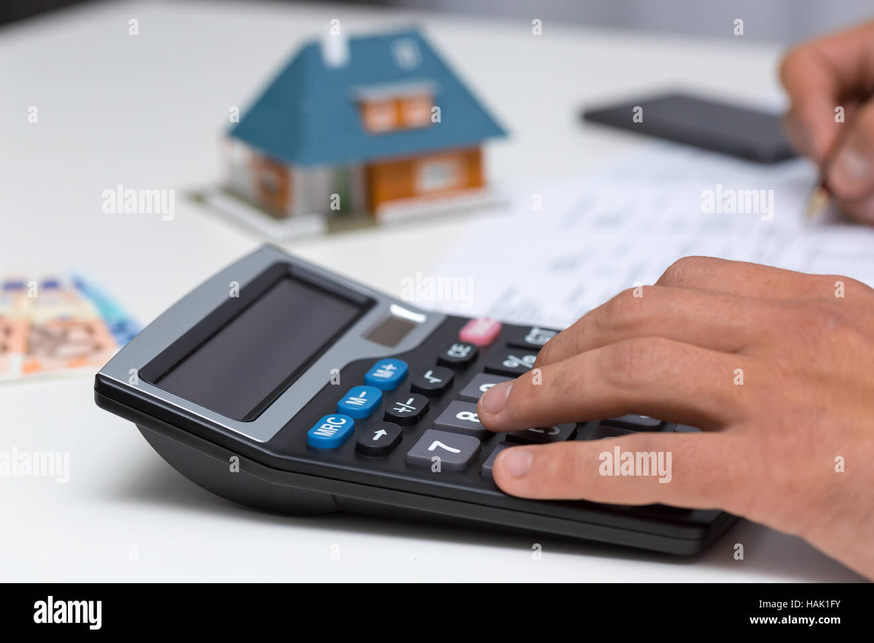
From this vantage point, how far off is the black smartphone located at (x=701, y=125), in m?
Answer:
0.770 m
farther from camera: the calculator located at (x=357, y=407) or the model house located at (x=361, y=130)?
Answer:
The model house
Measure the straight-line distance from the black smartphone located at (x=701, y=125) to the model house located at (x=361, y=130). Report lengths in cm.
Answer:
20.0 cm
